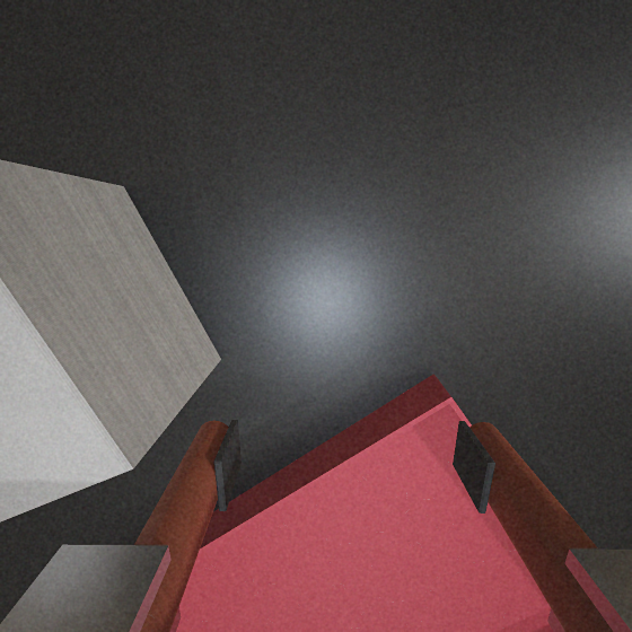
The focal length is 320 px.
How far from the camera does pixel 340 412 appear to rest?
0.163m

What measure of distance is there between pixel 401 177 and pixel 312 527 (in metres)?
0.184

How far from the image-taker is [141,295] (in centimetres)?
11.8

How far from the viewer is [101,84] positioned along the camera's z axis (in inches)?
5.05

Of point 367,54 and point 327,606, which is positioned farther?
point 327,606

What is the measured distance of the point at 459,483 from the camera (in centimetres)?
16.9

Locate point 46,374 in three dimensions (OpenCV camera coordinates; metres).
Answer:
(-0.064, 0.014, 0.077)

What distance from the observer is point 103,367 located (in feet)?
0.291

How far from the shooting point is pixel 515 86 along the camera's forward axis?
12.5 centimetres

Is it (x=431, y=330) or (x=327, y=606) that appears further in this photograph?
(x=327, y=606)

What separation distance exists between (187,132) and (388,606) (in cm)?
27.2

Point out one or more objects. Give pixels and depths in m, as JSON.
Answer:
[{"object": "block", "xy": [85, 336], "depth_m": 0.087}, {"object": "tray", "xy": [365, 540], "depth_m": 0.180}]

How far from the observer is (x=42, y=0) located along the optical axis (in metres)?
0.122

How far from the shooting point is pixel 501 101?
0.126m

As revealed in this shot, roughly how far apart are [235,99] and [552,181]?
5.24 inches

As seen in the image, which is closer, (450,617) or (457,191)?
(457,191)

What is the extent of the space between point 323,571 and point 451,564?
0.240 ft

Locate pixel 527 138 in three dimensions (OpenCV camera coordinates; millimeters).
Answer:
(85, -71, 129)
